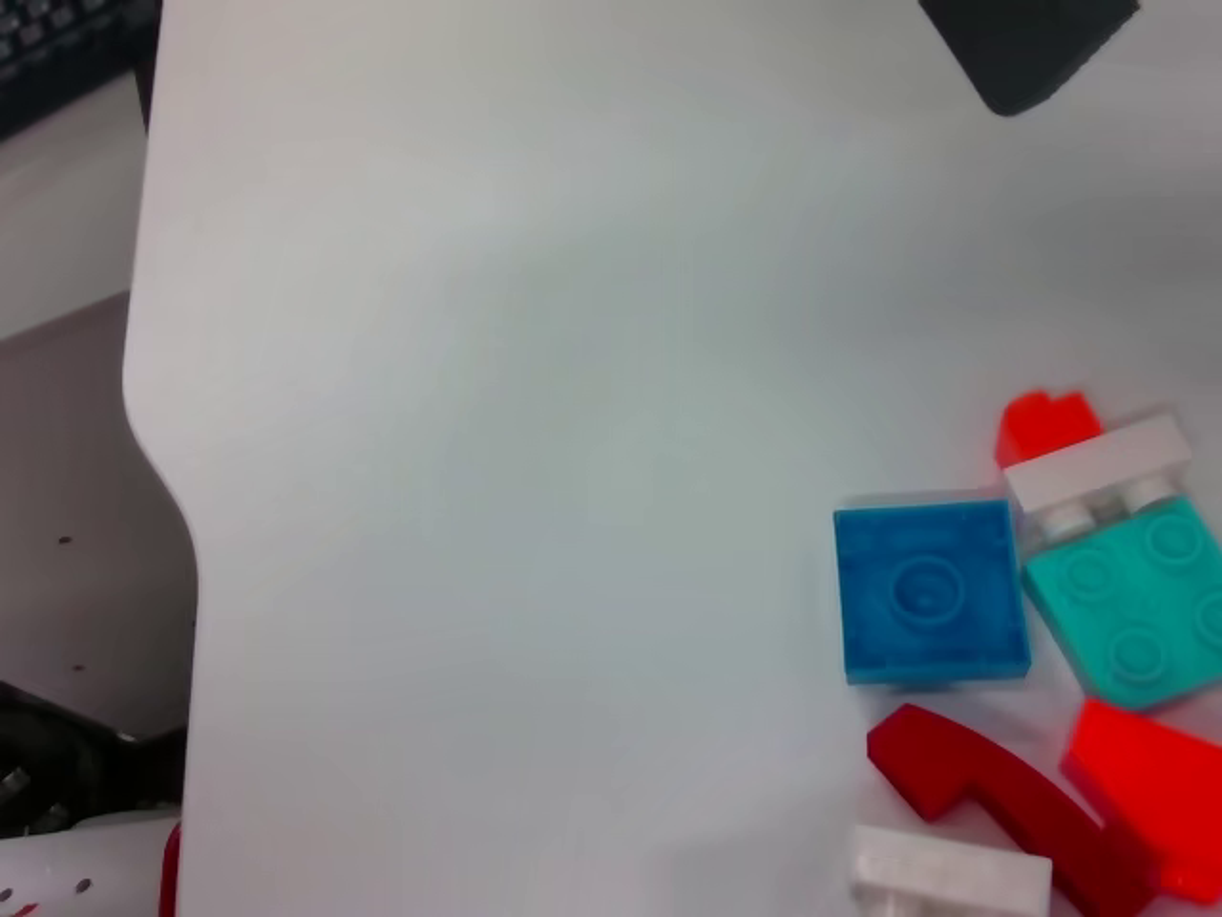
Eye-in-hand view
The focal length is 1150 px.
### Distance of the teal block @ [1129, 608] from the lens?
It's 0.204 m away.

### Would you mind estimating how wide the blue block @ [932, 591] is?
I'd estimate 0.032 m.

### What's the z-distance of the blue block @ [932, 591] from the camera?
0.212 m.

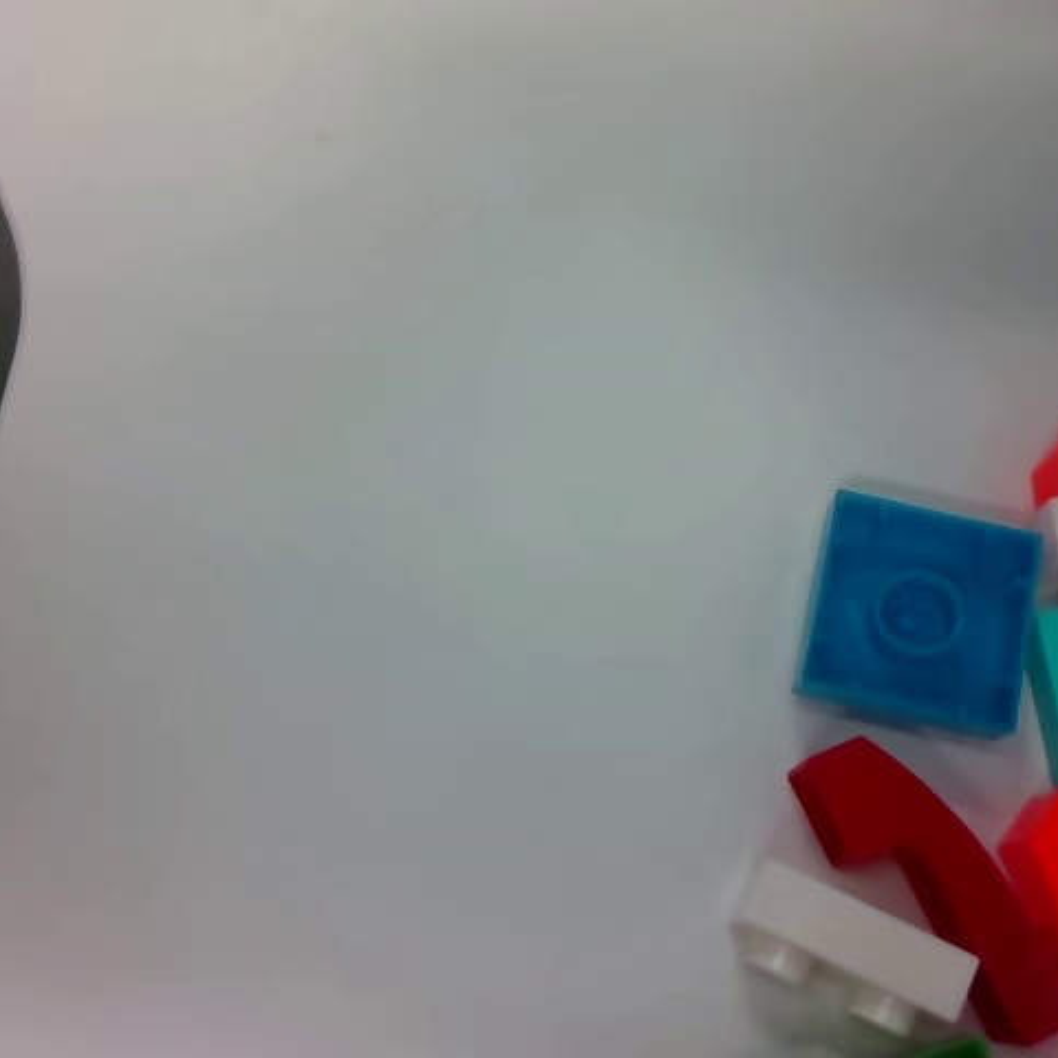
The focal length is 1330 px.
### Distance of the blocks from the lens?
It's 0.204 m away.

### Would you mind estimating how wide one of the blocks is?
I'd estimate 0.032 m.

